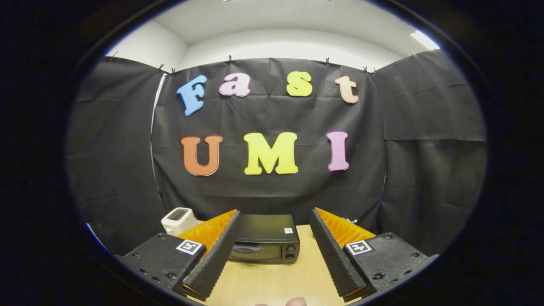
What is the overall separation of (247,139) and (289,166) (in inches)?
13.36

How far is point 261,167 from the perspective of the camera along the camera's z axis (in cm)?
90.9

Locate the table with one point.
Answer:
[279, 277]

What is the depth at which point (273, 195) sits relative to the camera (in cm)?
88.6

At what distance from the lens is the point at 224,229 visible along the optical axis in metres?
0.098

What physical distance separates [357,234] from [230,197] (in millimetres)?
903

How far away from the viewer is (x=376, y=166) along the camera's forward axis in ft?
2.818

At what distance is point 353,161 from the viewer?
2.957ft

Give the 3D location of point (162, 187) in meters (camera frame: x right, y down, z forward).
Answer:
(-0.840, 0.292, 0.815)

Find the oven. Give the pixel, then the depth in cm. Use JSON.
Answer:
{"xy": [265, 248], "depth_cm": 38.7}

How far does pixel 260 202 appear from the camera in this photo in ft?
2.882

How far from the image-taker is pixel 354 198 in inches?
34.49

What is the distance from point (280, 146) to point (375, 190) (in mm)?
839

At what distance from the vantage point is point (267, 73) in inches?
35.62

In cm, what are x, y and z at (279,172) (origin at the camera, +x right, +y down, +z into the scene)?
(4.9, 14.4, 90.6)

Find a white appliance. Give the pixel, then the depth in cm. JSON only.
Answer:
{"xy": [179, 219], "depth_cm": 50.9}

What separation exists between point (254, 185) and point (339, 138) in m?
0.677
